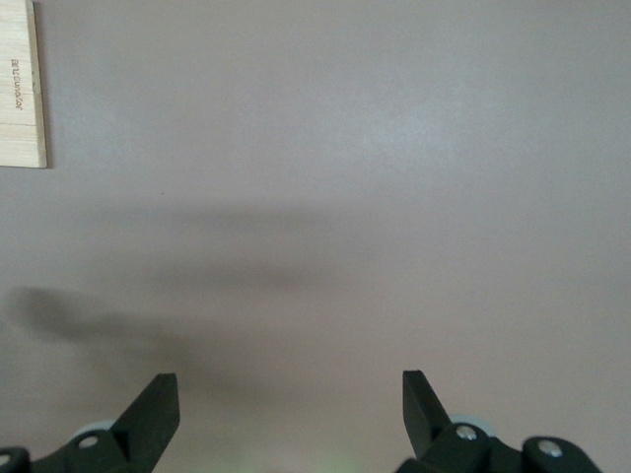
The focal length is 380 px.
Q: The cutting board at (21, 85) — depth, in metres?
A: 0.556 m
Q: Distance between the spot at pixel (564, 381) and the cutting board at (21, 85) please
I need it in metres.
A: 0.962 m
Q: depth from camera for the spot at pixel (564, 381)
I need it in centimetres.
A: 62.2 cm
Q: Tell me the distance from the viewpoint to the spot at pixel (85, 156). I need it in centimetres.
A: 59.0 cm
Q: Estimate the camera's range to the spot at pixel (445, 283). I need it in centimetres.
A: 60.1 cm
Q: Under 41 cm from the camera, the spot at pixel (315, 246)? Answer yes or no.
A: No
